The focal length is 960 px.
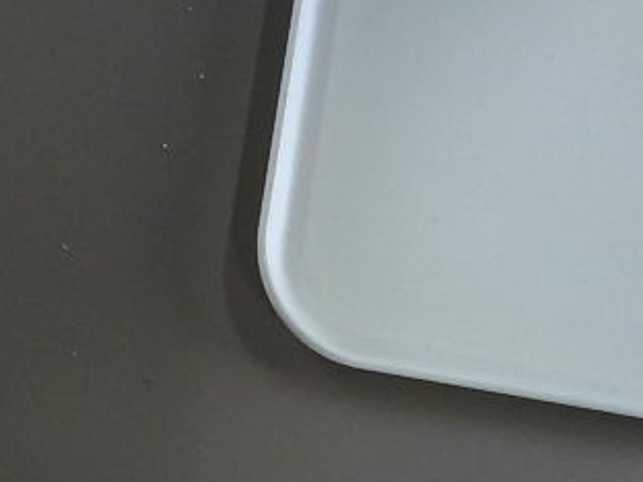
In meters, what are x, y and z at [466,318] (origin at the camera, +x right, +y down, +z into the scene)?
(0.044, 0.024, 0.291)

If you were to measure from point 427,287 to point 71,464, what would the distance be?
116 mm

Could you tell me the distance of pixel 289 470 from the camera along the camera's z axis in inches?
10.46

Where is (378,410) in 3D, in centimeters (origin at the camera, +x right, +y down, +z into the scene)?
(1.7, 5.0, 27.7)

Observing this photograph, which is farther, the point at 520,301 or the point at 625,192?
the point at 625,192

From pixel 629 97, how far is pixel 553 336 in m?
0.088

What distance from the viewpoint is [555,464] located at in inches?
11.26

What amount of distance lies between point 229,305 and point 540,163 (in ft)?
0.367

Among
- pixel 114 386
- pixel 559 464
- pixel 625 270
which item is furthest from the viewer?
pixel 625 270

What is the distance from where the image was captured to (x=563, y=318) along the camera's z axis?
29.9 cm

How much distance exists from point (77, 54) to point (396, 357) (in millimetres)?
127

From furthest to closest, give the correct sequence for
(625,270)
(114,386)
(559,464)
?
1. (625,270)
2. (559,464)
3. (114,386)

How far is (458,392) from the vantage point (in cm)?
28.5

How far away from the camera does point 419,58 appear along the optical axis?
0.311 m

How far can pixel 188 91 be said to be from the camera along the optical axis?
28.9cm

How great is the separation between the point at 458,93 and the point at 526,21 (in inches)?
1.46

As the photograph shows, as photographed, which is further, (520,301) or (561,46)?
(561,46)

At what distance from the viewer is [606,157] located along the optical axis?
31.9 centimetres

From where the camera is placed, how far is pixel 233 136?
288 mm

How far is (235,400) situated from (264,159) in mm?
72

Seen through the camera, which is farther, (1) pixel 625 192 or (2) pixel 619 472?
(1) pixel 625 192

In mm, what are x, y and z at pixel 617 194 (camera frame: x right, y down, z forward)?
(96, -15, 316)

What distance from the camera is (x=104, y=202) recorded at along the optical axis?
273 millimetres
